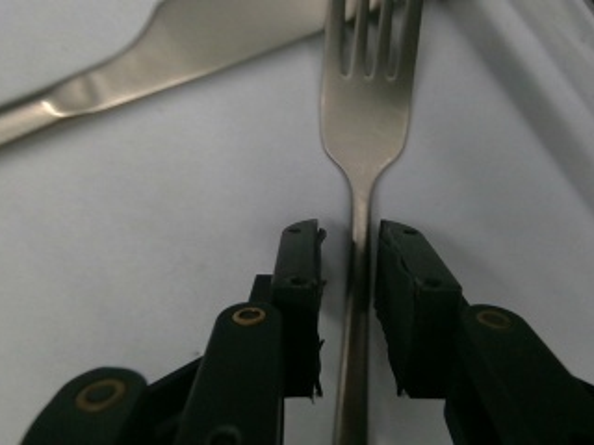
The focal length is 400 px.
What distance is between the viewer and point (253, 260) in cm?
11.1

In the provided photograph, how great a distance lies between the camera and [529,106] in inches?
4.07

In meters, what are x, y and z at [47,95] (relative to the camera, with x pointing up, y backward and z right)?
(0.033, -0.107, -0.066)

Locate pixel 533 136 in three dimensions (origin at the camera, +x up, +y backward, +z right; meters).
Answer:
(0.023, -0.104, 0.062)

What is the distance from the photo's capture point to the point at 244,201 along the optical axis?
0.358ft

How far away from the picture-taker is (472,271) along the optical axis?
0.355 feet

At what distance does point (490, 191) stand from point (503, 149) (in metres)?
0.01

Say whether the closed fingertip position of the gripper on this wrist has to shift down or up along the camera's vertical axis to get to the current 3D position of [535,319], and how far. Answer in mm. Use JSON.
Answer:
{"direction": "down", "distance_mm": 20}

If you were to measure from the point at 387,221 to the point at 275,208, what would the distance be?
0.098ft

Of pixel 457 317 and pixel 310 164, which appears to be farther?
pixel 310 164

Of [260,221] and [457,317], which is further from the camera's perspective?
[260,221]

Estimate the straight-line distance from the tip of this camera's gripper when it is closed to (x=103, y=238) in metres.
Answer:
0.07

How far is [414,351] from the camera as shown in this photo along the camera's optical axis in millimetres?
68

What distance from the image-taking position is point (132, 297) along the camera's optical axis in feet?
0.37

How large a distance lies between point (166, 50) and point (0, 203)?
62mm

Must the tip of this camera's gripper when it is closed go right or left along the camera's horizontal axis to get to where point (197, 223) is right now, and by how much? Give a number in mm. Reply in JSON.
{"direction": "left", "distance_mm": 39}

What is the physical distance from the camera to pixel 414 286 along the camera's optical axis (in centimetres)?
6.7

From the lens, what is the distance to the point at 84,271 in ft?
0.37

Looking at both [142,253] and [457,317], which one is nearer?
[457,317]

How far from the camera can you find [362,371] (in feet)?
0.37

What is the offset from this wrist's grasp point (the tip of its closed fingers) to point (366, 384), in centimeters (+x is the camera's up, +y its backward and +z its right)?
(-3.9, 0.0, 0.8)

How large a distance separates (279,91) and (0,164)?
7.9cm

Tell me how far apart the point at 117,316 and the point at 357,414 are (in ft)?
0.24

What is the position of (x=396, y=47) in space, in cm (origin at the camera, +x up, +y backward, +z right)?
(4.5, -10.1, 2.5)

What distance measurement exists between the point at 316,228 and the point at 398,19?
0.187 ft
